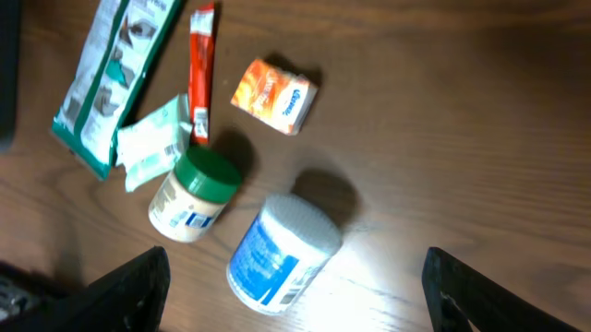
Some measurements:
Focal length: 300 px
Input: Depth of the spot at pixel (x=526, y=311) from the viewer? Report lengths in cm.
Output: Maybe 6.3 centimeters.
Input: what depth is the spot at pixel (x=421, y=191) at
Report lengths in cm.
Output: The camera is 27.0 centimeters from the spot at pixel (x=421, y=191).
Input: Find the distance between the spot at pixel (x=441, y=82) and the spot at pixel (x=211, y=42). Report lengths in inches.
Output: Best guess: 9.6 inches.
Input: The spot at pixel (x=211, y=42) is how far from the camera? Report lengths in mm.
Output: About 338 millimeters from the camera.
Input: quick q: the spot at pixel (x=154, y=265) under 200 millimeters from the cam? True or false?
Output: true
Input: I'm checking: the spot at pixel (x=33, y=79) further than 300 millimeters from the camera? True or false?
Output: true
